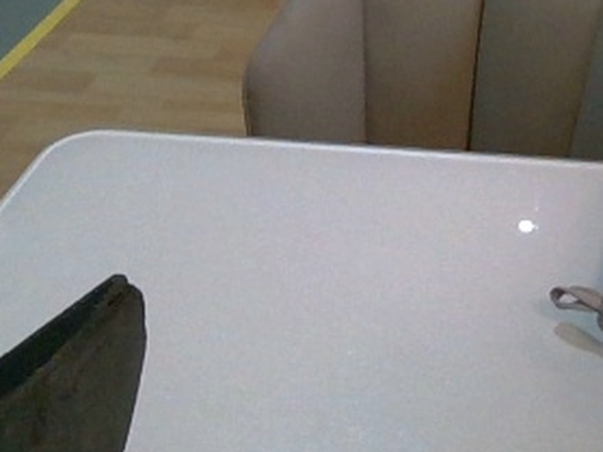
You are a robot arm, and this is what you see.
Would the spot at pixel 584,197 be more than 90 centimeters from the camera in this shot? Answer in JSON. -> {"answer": false}
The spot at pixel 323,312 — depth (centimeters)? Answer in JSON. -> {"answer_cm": 61.8}
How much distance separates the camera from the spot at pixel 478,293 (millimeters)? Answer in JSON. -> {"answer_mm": 623}
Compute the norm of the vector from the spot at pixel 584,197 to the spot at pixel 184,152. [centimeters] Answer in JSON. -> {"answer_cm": 35.8}
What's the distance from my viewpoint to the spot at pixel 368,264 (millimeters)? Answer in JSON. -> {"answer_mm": 657}
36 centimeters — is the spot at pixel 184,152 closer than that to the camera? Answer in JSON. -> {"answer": false}
